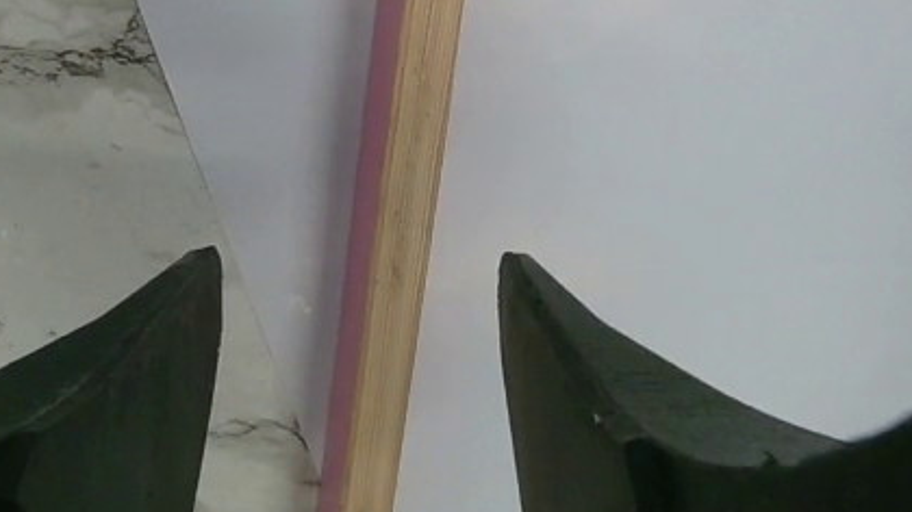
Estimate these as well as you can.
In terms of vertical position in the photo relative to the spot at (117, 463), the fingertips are further up.
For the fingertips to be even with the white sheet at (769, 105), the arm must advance 103 millimeters.
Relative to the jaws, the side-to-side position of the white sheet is 123 millimeters right.
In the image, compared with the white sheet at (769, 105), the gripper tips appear lower.
